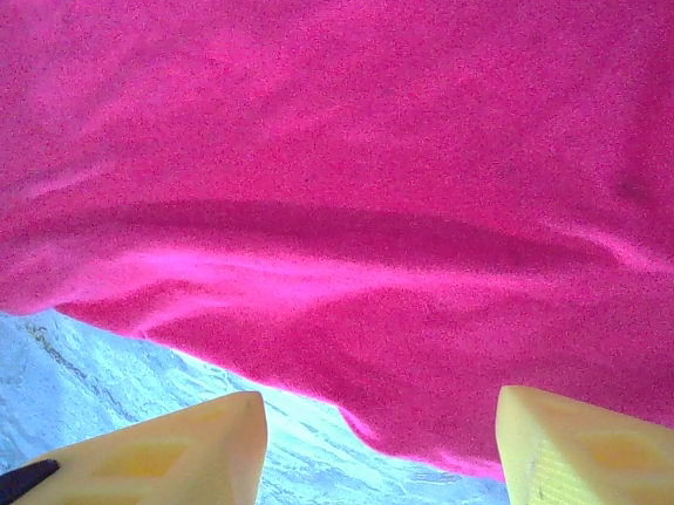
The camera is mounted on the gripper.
the cloth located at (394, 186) left-right offset relative to the gripper (millimeters; positive means right) = 7
the cloth height off gripper centerline, wrist view (millimeters; use signs: + is down) = -7
